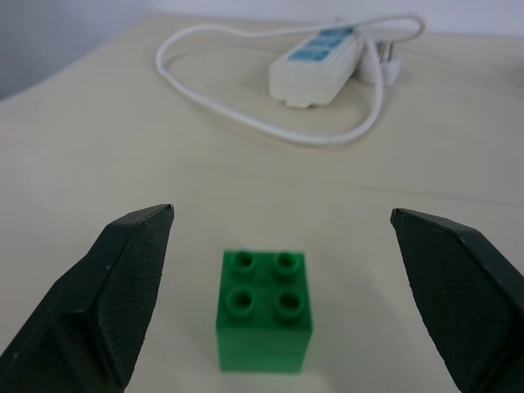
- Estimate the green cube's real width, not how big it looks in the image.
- I'd say 3.2 centimeters.
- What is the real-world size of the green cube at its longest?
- I make the green cube about 4.8 centimeters.
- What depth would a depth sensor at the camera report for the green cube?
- 11.1 centimeters, roughly.
